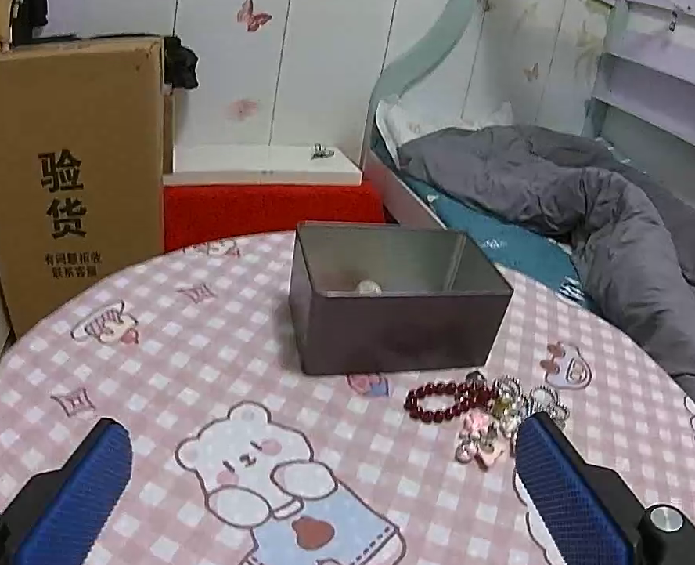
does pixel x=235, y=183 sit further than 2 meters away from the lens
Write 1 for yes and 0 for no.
0
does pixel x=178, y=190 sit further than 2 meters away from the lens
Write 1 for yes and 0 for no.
0
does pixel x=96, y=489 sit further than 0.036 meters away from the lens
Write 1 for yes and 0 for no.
1
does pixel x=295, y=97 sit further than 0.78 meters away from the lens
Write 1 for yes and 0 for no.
1
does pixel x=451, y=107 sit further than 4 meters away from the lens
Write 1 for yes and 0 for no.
0
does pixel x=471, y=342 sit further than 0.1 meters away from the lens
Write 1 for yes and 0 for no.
1
